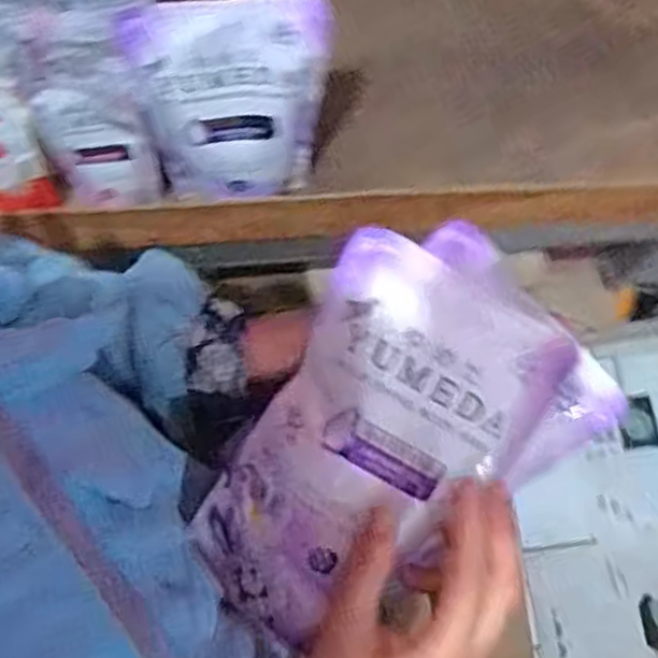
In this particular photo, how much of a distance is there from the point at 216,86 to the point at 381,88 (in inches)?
9.00

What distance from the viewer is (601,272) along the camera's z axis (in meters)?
1.100

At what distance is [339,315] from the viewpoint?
0.381 m

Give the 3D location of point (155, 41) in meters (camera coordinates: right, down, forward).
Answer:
(-0.114, -0.190, 0.497)

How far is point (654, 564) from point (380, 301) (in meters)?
1.180

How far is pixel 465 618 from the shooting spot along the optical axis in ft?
1.105

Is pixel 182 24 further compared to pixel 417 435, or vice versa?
pixel 182 24

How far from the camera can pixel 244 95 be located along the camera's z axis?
1.762ft

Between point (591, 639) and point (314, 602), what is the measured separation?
1087 millimetres

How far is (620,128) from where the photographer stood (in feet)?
2.306

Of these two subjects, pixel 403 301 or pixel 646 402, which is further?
pixel 646 402

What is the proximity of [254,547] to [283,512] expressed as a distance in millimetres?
25

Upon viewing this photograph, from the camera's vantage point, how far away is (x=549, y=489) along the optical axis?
1.385 m

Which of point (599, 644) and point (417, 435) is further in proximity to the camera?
point (599, 644)

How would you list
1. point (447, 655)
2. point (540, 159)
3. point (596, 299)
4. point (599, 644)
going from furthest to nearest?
point (599, 644)
point (596, 299)
point (540, 159)
point (447, 655)

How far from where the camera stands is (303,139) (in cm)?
60.7

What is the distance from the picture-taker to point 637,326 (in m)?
1.126

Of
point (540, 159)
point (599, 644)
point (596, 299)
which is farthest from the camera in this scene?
point (599, 644)

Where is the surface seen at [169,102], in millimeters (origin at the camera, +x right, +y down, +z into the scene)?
(-114, -161, 538)

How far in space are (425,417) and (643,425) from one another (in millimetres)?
1151

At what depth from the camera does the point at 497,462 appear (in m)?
0.394

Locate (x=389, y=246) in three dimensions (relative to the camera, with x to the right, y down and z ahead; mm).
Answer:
(30, -41, 376)

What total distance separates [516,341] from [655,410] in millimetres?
1141
